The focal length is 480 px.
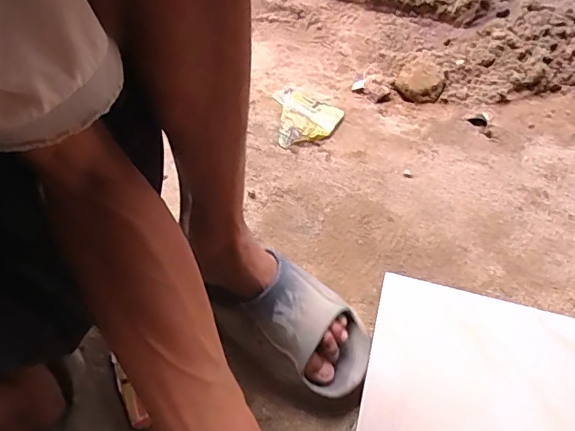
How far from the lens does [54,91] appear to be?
25.7 centimetres

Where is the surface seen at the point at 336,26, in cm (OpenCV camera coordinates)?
(10.4, -39.6, 99.9)

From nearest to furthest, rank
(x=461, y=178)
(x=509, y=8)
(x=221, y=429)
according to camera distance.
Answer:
(x=221, y=429) → (x=461, y=178) → (x=509, y=8)

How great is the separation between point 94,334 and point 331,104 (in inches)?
20.85

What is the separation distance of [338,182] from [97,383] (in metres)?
0.42

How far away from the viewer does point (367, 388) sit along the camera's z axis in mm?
493

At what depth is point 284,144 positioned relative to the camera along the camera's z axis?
77.1 cm

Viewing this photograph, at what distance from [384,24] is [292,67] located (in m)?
0.22

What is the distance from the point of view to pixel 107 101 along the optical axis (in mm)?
284

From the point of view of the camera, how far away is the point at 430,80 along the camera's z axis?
84.4cm

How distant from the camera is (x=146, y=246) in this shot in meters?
0.32

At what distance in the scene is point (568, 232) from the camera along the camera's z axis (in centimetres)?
69.6

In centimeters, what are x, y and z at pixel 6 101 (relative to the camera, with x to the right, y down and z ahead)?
(-14.3, -5.8, 24.8)

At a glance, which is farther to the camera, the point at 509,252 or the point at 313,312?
the point at 509,252

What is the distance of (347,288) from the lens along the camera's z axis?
2.100 ft

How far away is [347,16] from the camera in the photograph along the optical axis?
1.01 metres

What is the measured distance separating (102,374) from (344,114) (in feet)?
1.80

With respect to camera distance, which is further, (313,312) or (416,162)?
(416,162)

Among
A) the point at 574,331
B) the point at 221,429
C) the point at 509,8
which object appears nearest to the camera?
the point at 221,429

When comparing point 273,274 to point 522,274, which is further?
point 522,274

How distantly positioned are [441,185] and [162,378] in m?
0.56

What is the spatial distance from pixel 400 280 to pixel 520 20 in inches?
24.40

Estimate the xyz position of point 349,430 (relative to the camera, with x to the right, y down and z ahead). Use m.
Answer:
(0.071, 0.245, 0.541)
